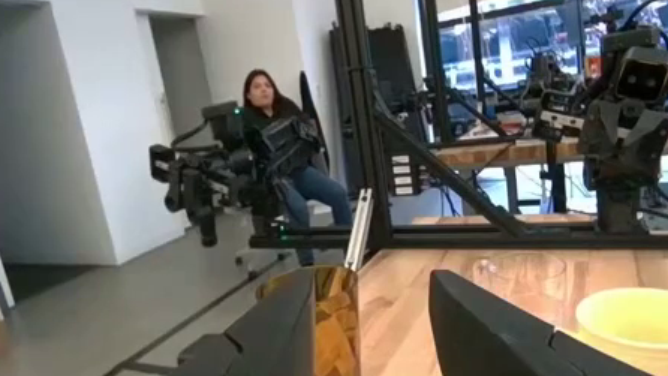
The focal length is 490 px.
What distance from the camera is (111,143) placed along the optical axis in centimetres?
387.8

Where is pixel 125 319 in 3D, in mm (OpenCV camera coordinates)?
(-1264, 798, 2924)

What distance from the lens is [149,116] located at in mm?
4185

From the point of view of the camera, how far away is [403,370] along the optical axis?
462mm

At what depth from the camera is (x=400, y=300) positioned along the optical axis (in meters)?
0.618

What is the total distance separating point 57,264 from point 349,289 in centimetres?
445.4

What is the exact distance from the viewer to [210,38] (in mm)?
4571

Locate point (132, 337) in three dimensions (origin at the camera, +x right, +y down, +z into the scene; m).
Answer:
(-1.101, 0.820, 2.637)

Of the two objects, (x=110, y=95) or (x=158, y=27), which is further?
(x=158, y=27)

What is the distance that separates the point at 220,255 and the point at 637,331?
12.446ft

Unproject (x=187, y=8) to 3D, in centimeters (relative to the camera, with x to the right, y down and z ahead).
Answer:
(-134.7, -165.6, 458.1)

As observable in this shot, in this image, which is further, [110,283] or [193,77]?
[193,77]

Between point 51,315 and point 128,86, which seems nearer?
point 51,315

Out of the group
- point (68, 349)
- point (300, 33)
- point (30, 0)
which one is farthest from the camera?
point (300, 33)

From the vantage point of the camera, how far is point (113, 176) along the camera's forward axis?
3.881 metres

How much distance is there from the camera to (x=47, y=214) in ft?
13.116

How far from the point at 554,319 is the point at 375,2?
424.0 cm

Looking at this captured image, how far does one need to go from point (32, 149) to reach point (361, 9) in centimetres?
392.6

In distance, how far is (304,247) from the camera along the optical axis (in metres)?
0.913

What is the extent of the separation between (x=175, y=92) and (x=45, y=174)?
51.16 inches

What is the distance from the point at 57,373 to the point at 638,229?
2.618 metres

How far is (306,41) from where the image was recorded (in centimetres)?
434.0

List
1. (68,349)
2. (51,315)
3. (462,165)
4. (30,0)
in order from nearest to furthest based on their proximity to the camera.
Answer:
(462,165)
(68,349)
(51,315)
(30,0)
